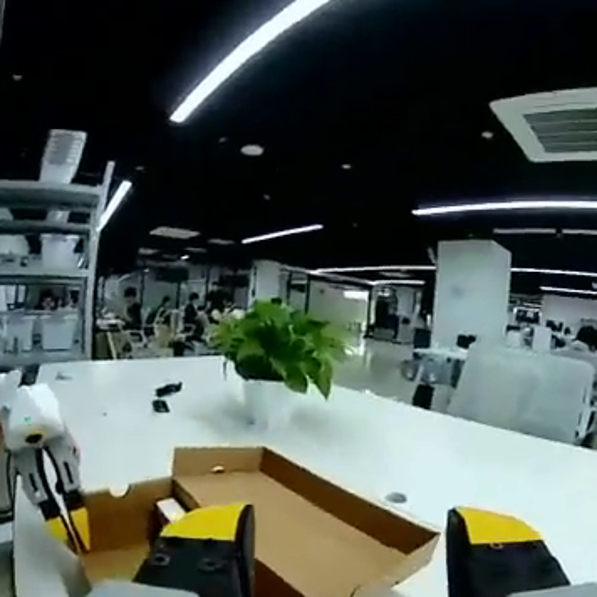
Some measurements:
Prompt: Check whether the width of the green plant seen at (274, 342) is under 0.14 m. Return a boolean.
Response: False

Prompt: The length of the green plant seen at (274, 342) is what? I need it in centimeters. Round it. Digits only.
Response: 35

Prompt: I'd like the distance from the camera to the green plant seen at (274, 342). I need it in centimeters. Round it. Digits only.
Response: 87

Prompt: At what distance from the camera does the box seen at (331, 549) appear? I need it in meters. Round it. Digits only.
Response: 0.33

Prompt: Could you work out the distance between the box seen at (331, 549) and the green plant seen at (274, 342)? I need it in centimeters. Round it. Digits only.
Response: 60

